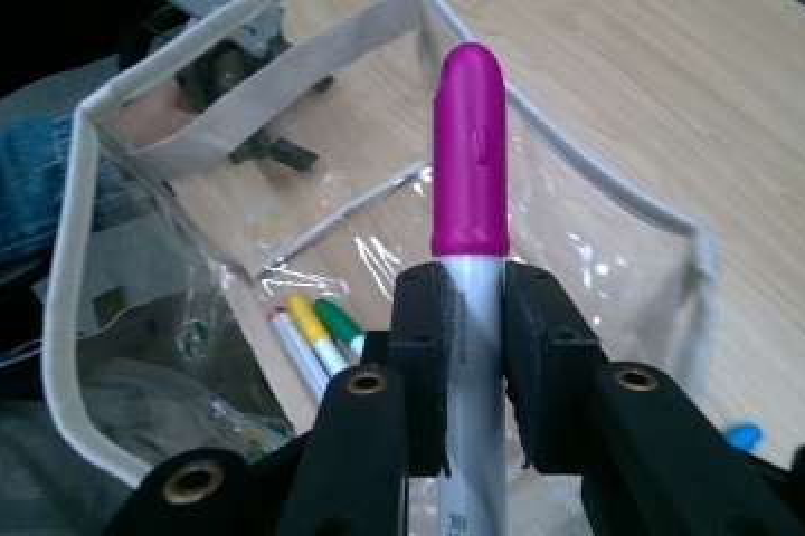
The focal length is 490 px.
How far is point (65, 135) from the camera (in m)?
0.404
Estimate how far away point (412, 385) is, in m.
0.078
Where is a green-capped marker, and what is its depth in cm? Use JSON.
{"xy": [347, 331], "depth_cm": 35.4}
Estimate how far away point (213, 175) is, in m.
0.448
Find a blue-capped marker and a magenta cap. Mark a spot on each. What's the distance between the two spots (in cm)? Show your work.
Blue-capped marker: pixel (750, 432), depth ≈ 30.2 cm
Magenta cap: pixel (468, 224), depth ≈ 11.1 cm
Gap in the image plane ≈ 22.2 cm
Depth gap = 30.2 - 11.1 = 19.1 cm
Distance = sqrt(gap in the image plane^2 + depth gap^2) = sqrt(22.2^2 + 19.1^2) = 29.3 cm
